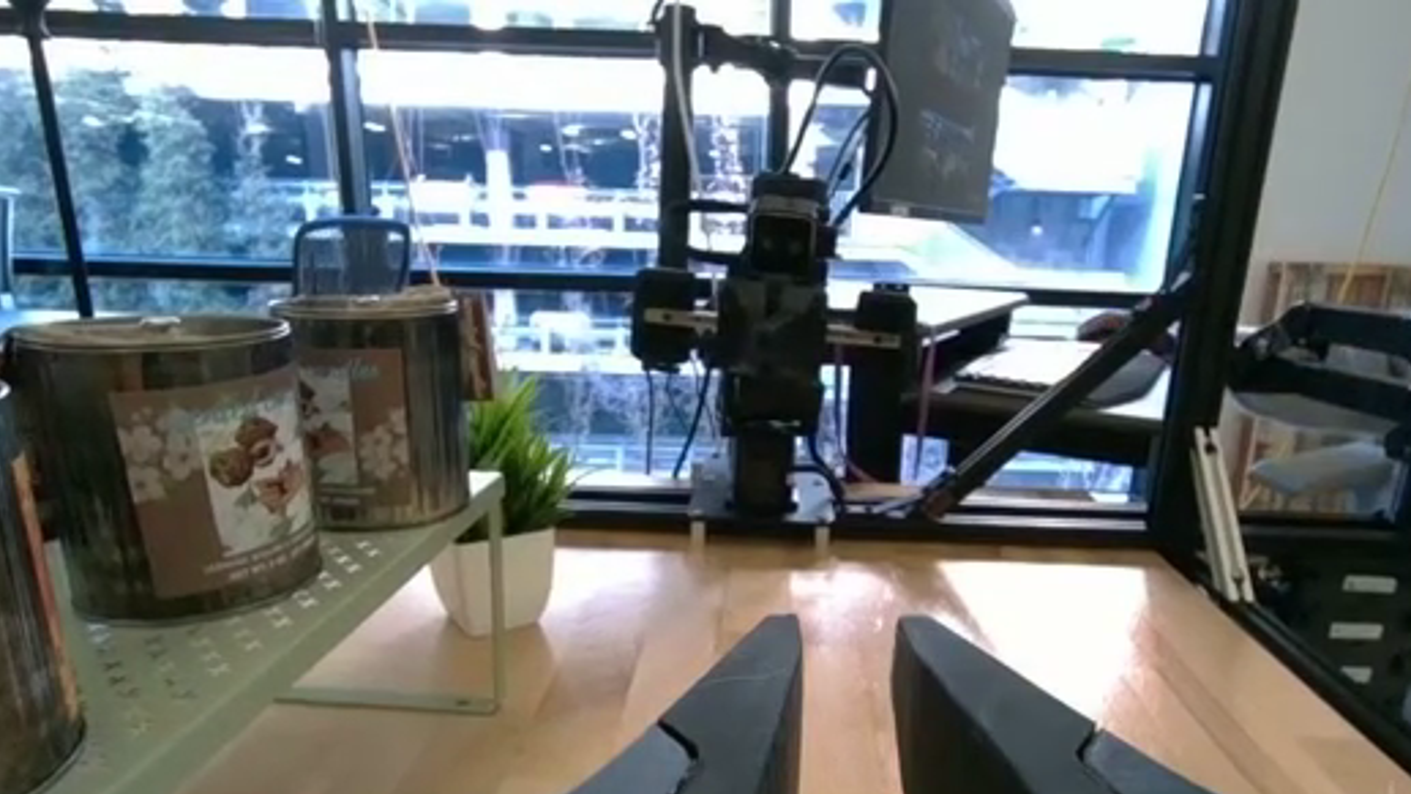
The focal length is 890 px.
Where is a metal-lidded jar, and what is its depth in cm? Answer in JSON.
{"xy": [380, 342], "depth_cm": 35.5}
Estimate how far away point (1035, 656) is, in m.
0.58
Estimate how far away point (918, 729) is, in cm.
9.1
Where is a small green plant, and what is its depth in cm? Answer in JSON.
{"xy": [514, 451], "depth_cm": 55.9}
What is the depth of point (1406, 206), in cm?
261.1
